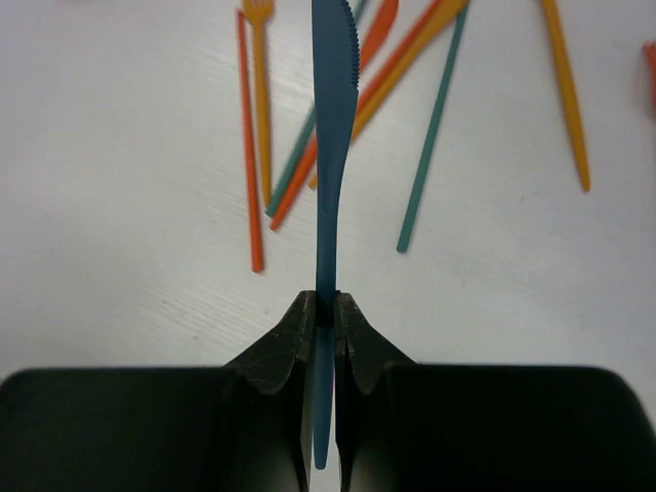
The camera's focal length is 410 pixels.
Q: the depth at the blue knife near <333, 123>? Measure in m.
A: 0.129
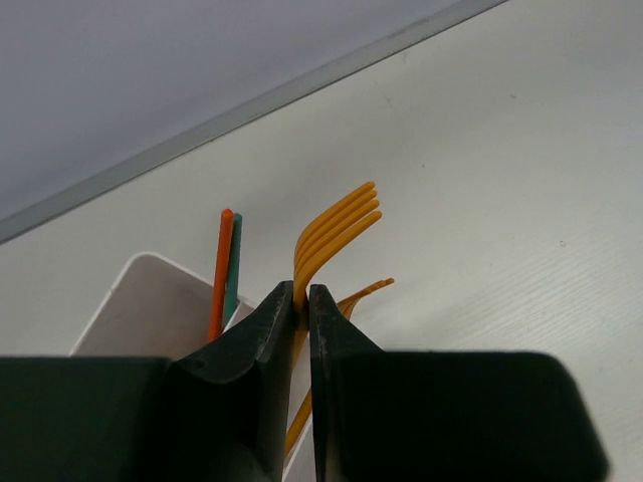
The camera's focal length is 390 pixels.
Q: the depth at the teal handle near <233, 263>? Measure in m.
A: 0.159
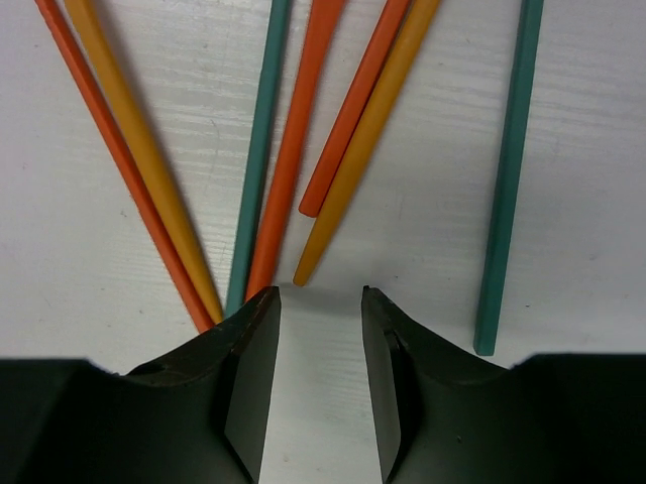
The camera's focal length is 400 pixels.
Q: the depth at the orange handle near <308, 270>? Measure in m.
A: 0.148
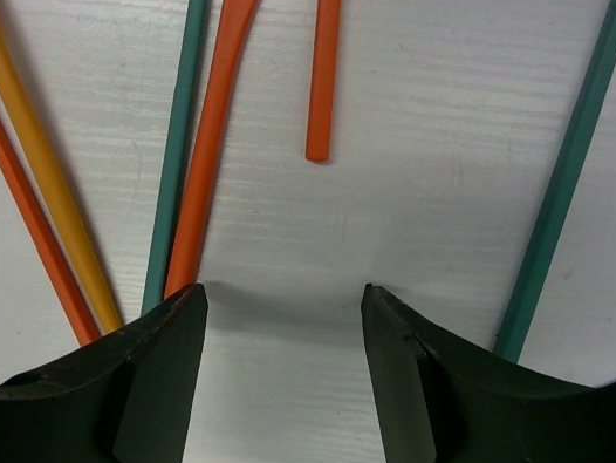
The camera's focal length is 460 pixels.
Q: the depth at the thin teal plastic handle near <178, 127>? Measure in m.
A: 0.138
